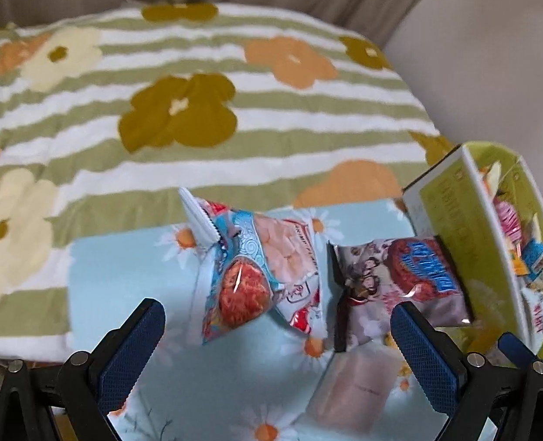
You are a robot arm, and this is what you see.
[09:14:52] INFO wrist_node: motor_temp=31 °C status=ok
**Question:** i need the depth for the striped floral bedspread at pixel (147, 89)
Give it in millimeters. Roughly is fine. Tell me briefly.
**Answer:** Roughly 533 millimeters from the viewpoint.

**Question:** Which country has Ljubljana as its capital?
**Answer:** Slovenia

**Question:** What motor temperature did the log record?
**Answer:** The log recorded a motor temperature of 31 °C.

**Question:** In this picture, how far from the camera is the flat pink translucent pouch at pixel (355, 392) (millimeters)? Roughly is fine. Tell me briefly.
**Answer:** About 189 millimeters.

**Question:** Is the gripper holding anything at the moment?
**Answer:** No, its jaws are spread apart and it doesn't appear to be holding anything.

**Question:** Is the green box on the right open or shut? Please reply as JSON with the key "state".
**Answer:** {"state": "open"}

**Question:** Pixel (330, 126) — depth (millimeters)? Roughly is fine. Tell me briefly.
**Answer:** Depth: 641 millimeters.

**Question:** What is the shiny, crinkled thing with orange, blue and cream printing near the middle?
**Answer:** It looks like a sealed plastic food packet, probably a snack of some kind.

